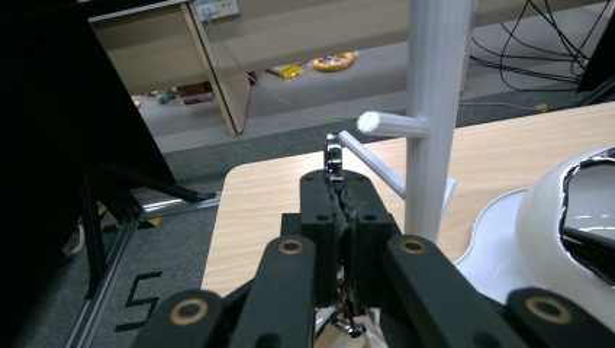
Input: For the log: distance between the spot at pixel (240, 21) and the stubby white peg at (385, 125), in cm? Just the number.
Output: 151.9
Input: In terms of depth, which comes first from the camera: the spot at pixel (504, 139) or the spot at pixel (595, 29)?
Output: spot at pixel (504, 139)
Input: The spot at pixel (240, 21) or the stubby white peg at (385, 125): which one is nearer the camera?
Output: stubby white peg at (385, 125)
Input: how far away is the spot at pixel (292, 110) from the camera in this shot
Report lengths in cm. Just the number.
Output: 204.1
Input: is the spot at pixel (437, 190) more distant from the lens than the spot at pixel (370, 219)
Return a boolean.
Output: True
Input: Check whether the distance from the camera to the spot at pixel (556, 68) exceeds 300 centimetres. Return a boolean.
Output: False
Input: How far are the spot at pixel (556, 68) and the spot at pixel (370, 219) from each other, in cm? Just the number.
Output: 234.5
